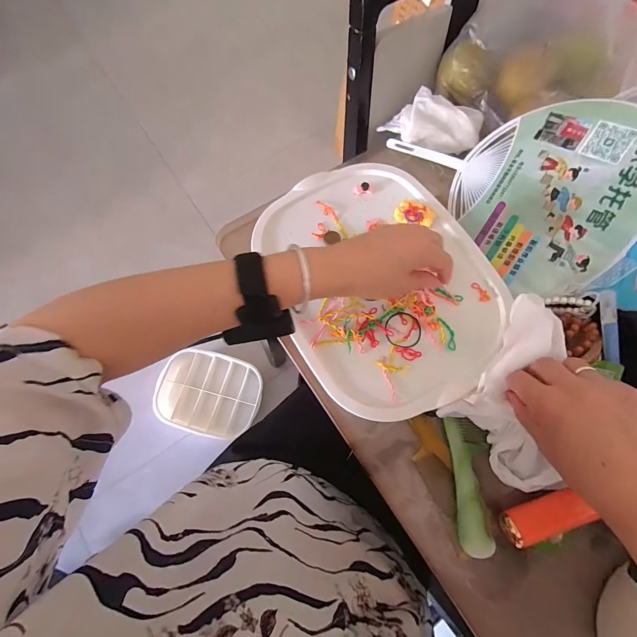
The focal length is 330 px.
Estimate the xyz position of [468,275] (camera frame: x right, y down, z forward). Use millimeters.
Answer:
(176, -51, 392)

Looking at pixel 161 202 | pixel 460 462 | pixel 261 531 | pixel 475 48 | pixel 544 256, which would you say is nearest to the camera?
pixel 261 531

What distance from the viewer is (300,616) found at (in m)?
0.22

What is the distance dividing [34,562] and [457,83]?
0.66 metres

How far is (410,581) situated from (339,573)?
0.14 metres

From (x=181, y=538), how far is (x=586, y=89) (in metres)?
0.65

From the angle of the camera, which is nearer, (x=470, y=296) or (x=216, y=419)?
(x=470, y=296)

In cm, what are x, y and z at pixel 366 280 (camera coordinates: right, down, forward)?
(4.2, -3.4, 29.7)

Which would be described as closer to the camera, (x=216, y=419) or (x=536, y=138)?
(x=536, y=138)

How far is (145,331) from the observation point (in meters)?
0.26

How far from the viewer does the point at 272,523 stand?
0.988 ft

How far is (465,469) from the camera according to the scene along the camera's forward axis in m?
0.35

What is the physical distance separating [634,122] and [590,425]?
342mm

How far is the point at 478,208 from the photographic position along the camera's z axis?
0.42m

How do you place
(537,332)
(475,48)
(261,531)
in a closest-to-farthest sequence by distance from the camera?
(261,531) < (537,332) < (475,48)

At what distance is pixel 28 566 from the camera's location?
6.98 inches

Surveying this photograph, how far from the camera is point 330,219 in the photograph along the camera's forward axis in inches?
16.81

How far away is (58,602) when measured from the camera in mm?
164

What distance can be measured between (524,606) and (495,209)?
42.9 cm

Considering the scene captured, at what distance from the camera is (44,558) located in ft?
0.64

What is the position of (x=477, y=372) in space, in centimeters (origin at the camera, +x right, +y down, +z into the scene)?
(16.8, 5.8, 35.3)

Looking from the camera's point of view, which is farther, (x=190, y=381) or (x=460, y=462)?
(x=190, y=381)

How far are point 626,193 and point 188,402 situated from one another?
1108mm
